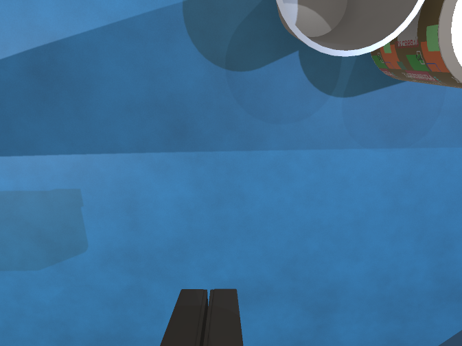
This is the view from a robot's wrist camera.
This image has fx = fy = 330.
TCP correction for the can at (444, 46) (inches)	right 4.6 / up 3.2
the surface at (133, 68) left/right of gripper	left
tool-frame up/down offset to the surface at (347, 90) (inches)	up 2.0
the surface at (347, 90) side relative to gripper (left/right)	right
